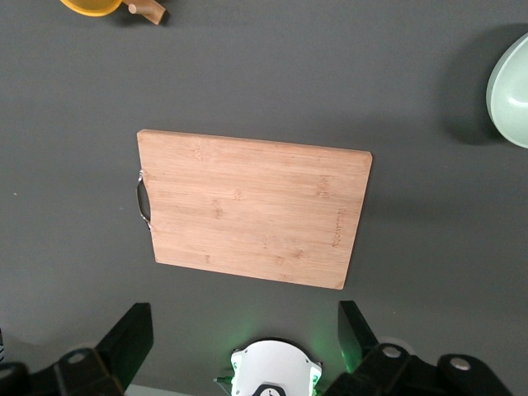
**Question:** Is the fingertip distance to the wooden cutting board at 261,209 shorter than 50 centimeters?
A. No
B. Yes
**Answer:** B.

